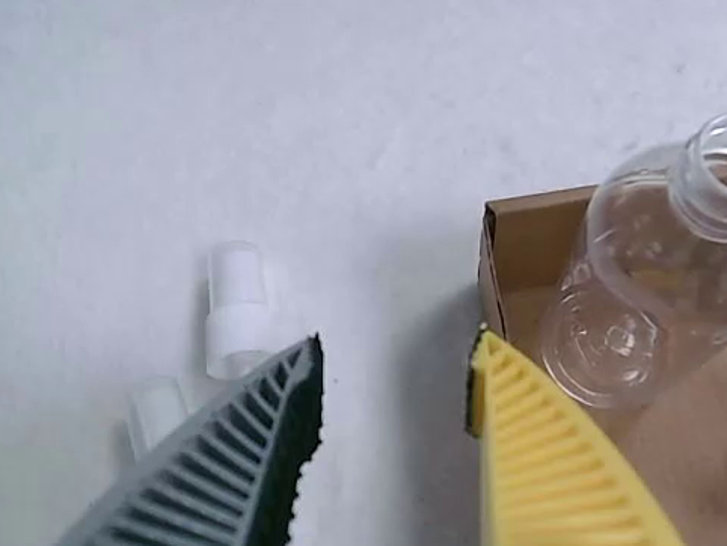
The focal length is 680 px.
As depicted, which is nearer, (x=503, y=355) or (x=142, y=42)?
(x=503, y=355)

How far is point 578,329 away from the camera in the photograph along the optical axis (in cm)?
19.1

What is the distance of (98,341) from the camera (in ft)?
0.78

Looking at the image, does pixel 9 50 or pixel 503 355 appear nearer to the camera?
pixel 503 355

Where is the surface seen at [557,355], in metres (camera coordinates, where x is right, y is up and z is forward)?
(0.059, -0.025, 0.211)

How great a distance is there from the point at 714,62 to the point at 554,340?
14.7cm

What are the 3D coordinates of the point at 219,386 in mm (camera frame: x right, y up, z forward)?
(-48, -38, 231)

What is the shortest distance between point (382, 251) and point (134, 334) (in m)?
0.09

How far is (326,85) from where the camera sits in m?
0.28

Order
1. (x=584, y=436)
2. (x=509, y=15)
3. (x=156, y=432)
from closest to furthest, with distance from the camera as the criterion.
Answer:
(x=584, y=436) → (x=156, y=432) → (x=509, y=15)

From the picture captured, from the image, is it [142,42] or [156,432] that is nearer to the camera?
[156,432]

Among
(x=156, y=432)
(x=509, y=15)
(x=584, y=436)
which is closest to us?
(x=584, y=436)

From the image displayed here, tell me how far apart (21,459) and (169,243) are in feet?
0.28

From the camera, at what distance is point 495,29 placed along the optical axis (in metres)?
0.29

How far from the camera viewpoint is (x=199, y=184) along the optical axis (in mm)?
262

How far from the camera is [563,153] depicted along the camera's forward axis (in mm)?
260

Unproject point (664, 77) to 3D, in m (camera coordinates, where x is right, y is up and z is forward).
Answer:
(0.120, 0.078, 0.272)

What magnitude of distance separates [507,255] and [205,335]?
4.01 inches

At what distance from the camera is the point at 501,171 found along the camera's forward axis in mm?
259

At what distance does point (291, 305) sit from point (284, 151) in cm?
6.5

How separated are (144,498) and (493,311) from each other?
12.5 cm

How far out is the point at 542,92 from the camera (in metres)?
0.27

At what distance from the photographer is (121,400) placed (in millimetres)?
230
